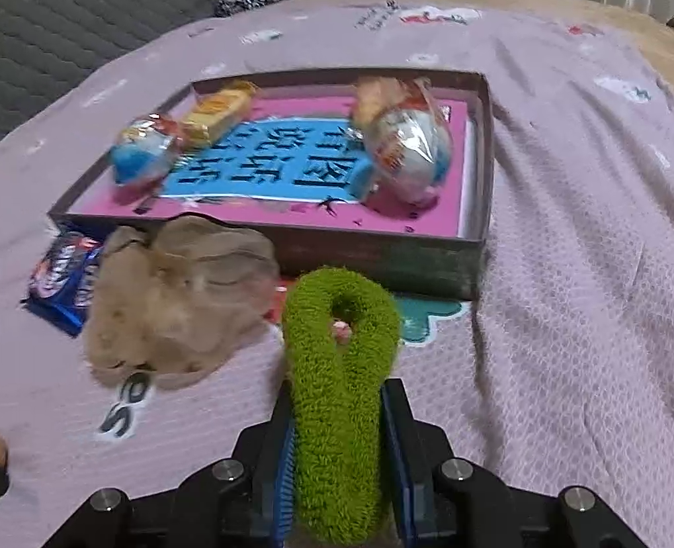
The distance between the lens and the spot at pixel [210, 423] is six inches.
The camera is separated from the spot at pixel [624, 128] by eleven inches.
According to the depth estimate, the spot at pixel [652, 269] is seven inches from the camera.
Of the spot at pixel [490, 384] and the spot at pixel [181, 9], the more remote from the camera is the spot at pixel [181, 9].
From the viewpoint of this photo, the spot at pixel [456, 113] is twelve inches away.
